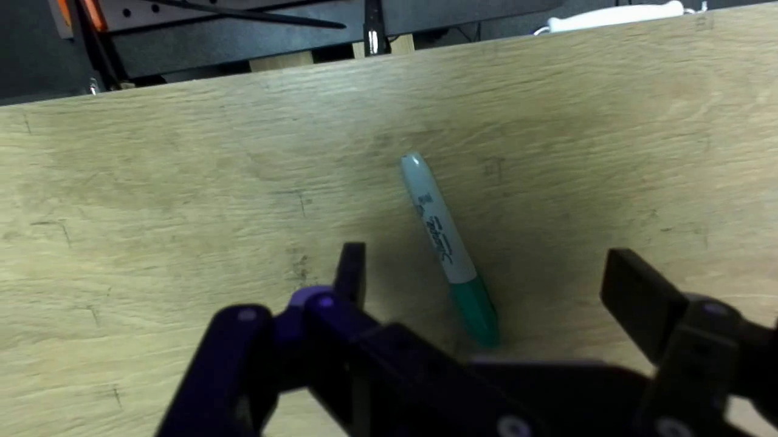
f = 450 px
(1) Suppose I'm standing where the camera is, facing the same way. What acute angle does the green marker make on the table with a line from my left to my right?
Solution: 64°
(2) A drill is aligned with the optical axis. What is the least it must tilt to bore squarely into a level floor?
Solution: 15°
